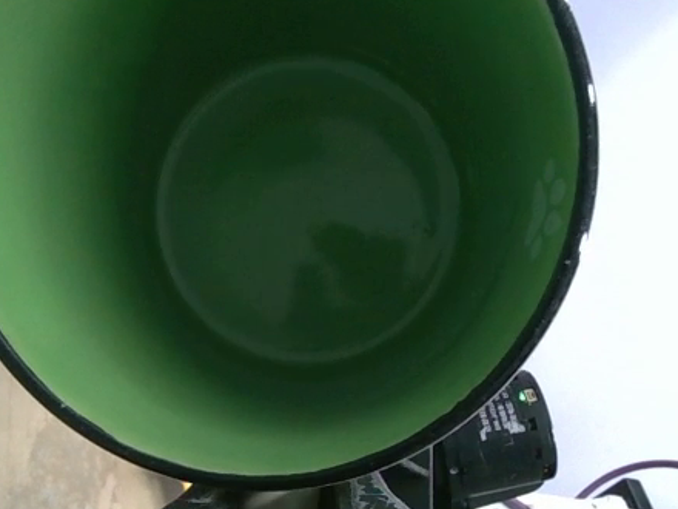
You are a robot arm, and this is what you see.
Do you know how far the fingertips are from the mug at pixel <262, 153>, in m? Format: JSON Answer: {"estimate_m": 0.074}
